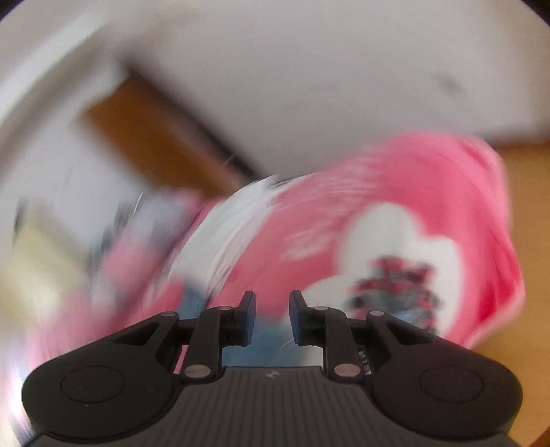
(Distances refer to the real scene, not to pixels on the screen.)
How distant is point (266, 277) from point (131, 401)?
31.0cm

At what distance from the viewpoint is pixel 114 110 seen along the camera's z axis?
2.02m

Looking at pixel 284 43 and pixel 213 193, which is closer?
pixel 284 43

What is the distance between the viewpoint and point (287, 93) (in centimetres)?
129.0

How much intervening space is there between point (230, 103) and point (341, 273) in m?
1.76

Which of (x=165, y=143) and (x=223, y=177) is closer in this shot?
(x=165, y=143)

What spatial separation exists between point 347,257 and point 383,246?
0.04m

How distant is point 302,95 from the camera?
49.08 inches

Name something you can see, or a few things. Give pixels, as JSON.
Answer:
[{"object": "wooden floor", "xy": [529, 206]}]

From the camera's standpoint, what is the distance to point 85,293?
31.56 inches

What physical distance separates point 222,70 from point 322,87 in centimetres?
71.4

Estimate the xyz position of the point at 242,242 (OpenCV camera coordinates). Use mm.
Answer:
(-56, 13, 474)

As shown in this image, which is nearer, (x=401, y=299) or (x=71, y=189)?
(x=401, y=299)

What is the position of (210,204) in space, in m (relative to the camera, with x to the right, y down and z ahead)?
(-0.275, -0.138, 1.107)

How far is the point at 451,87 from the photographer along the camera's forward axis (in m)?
0.70

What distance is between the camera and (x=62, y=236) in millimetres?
1836

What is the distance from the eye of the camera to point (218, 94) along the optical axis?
1.63 meters

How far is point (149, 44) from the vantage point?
1455mm
